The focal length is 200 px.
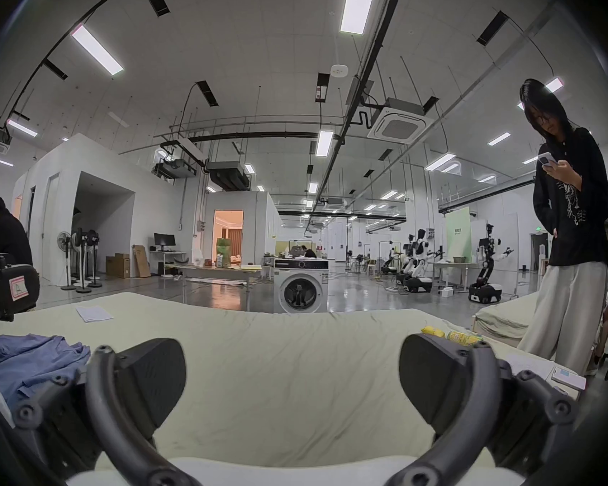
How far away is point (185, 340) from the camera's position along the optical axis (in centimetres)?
61.7

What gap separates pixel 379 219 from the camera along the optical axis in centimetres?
844.0

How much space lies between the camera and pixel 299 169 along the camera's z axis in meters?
9.132

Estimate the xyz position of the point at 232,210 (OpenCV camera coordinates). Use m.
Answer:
(-2.596, -1.167, 7.042)

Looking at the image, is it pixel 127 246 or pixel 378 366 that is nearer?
pixel 378 366

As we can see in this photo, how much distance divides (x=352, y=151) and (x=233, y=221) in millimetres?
5704

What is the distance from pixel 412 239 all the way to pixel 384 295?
2265 mm

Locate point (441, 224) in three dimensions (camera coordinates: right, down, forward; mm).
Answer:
(5124, -664, 6461)

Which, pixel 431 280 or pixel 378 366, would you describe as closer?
pixel 378 366

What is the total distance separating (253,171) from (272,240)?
3.517 metres

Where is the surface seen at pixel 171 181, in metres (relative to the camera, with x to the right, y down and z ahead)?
(-4.740, -2.219, 6.057)

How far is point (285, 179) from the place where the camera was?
935.9cm

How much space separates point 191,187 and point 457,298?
836.9 centimetres

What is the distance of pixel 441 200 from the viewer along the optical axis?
359.48 inches

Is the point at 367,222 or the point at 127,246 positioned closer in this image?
the point at 127,246

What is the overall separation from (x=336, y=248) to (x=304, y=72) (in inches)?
253.41

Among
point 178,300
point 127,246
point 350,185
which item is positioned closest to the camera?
point 178,300

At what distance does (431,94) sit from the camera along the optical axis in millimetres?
3997

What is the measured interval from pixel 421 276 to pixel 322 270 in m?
3.874

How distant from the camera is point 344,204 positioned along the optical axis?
352.54 inches

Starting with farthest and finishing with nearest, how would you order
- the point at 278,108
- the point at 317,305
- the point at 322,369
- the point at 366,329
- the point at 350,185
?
the point at 350,185 → the point at 278,108 → the point at 317,305 → the point at 366,329 → the point at 322,369

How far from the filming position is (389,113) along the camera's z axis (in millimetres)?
2874

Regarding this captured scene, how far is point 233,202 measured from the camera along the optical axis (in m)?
7.048
